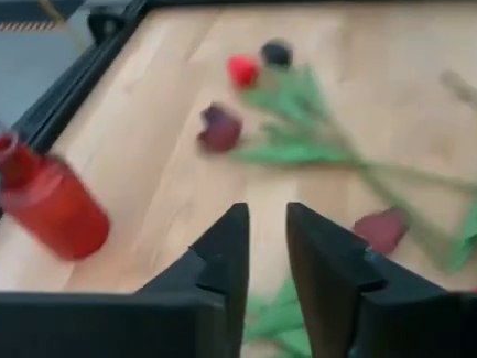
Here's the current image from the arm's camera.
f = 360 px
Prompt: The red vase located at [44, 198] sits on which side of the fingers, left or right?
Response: Left!

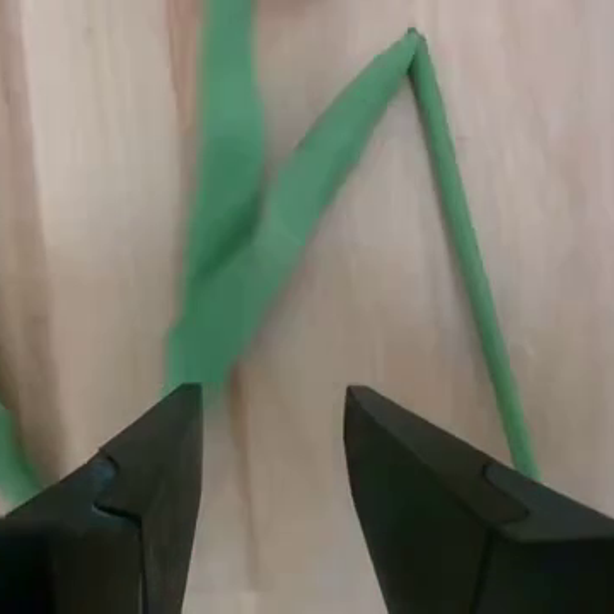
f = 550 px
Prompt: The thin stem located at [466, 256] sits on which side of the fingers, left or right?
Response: Right!

